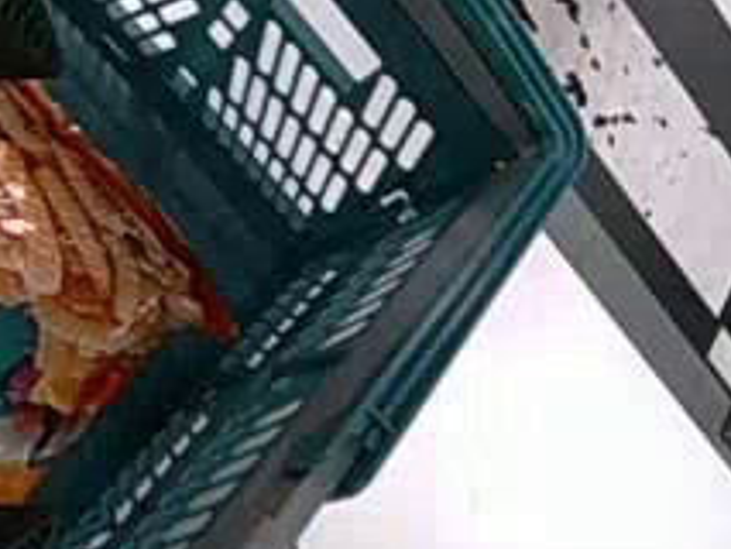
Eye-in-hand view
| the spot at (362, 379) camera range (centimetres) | 17.1 |
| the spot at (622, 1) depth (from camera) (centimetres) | 178.4 |
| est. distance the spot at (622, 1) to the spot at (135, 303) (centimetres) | 180.6 |
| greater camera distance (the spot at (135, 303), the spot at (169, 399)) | spot at (169, 399) |
